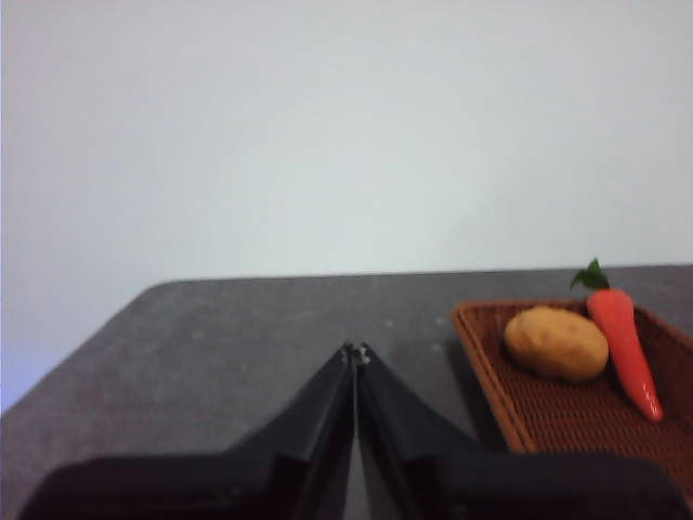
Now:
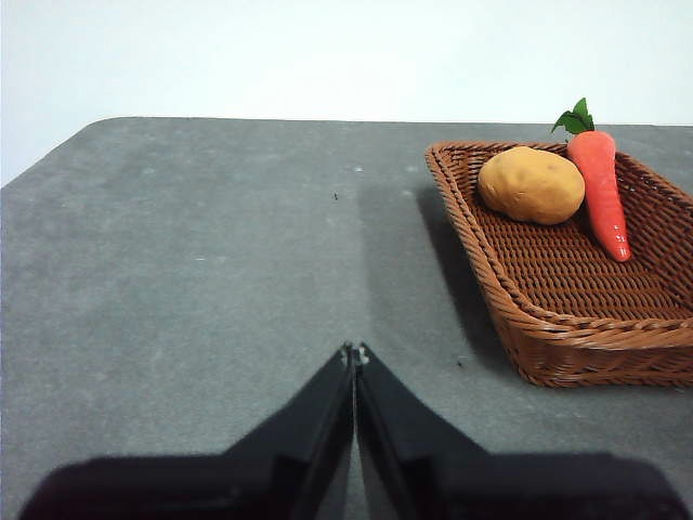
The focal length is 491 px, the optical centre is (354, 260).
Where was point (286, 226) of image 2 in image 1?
hidden
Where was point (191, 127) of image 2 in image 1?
[236, 287]
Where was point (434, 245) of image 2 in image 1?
[467, 406]
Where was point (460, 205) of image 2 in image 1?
[487, 371]
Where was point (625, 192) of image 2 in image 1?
[649, 348]
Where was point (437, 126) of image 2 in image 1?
[463, 275]
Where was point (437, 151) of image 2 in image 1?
[463, 312]
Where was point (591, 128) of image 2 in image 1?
[607, 286]
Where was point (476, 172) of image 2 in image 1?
[502, 331]
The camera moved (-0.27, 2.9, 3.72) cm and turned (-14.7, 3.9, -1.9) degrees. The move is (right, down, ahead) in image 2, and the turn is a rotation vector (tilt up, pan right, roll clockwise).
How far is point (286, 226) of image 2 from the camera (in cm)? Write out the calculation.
Match in image 1: hidden, so can't triangulate
Depth by eye ~ 44.1 cm
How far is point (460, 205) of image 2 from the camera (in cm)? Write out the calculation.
Match in image 1: (487, 371)
Lens distortion: small
With the camera's turn undone = (487, 371) rotated by (14.7, -3.9, 1.9) degrees = (447, 246)
Disparity in y = 246 - 205 = 41 px
Pixels from centre = 246 - 260 = -14 px
Depth = (focal length * move down - pixels from centre * move ahead) / disparity = (491 * 2.9 - (-14) * 3.72) / 41 = (1423.9 - (-52.08)) / 41 = 1475.98 / 41 = 36.0 cm
